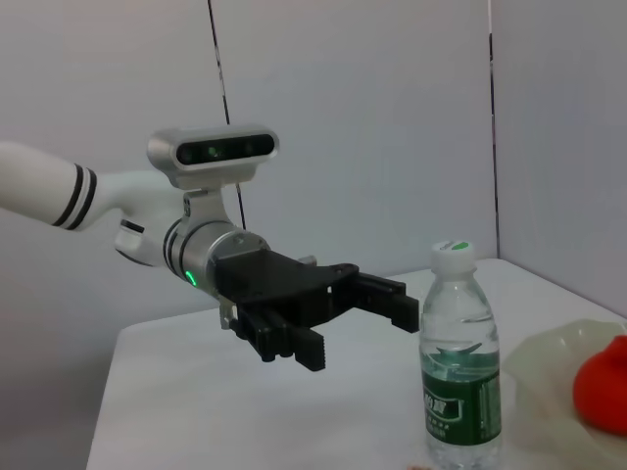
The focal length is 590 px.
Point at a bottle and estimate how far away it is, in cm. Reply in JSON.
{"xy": [458, 327], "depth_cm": 43.6}
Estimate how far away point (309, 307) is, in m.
0.377
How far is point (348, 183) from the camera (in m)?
0.895
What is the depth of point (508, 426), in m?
0.519
